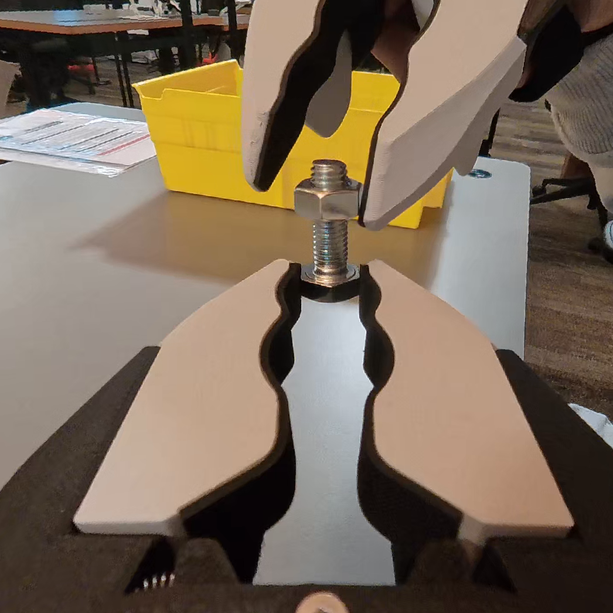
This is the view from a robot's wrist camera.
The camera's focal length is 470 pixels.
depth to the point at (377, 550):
19 cm.
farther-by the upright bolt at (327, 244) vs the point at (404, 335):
3 cm.
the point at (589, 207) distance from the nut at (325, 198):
270 cm.
